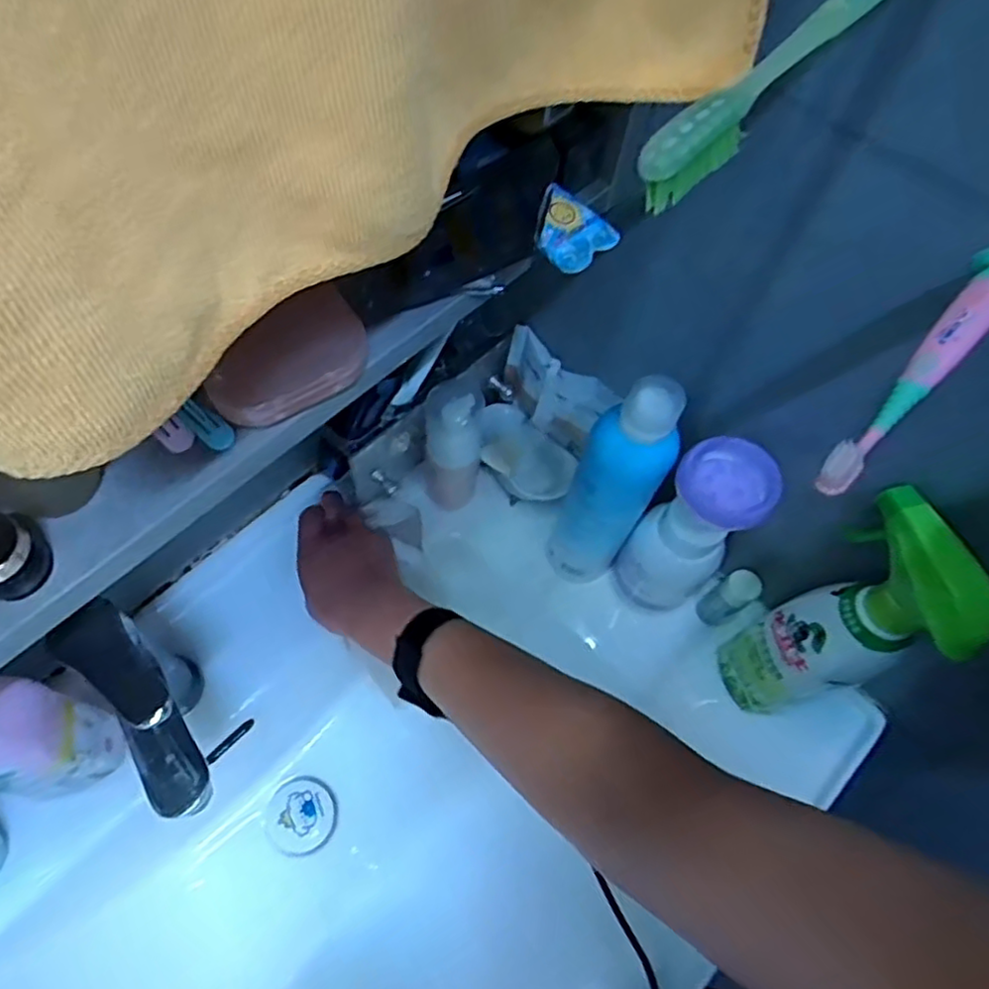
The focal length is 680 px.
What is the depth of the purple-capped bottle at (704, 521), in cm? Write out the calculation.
Opposite edges: (755, 444), (643, 608)
Real span: about 15.0 cm
Span in pixels = sqrt((755 - 643)^2 + (608 - 444)^2) = 199 px
Distance from the camera = focal length * real span / span in pixels = 680 * 15.0 / 199 = 51.3 cm
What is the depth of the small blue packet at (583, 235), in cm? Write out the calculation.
Opposite edges: (548, 187), (616, 245)
Real span: about 4.8 cm
Span in pixels = sqrt((616 - 548)^2 + (245 - 187)^2) = 89 px
Distance from the camera = focal length * real span / span in pixels = 680 * 4.8 / 89 = 36.7 cm
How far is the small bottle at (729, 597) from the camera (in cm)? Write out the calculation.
Opposite edges: (698, 617), (758, 576)
Real span: about 6.1 cm
Span in pixels = sqrt((758 - 698)^2 + (617 - 576)^2) = 73 px
Distance from the camera = focal length * real span / span in pixels = 680 * 6.1 / 73 = 56.8 cm
